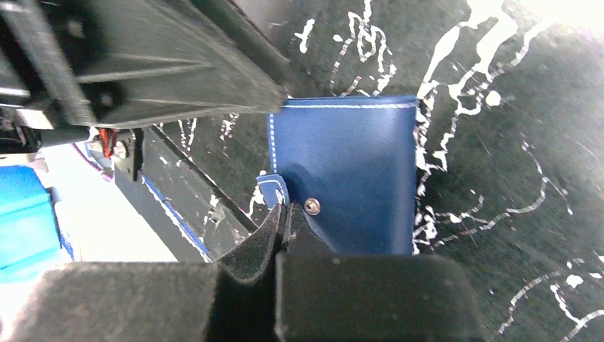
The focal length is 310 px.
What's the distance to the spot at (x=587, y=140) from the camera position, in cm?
Estimated at 10.0 cm.
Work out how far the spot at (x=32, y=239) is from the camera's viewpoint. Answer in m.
Roughly 0.645 m.
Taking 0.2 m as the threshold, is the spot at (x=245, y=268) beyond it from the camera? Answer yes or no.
no
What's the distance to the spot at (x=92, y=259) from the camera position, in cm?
The spot at (x=92, y=259) sits about 58.0 cm away.
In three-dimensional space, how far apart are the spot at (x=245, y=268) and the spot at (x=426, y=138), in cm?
It comes to 9.7 cm.
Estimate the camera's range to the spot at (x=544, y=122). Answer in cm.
I'd say 10.5 cm.
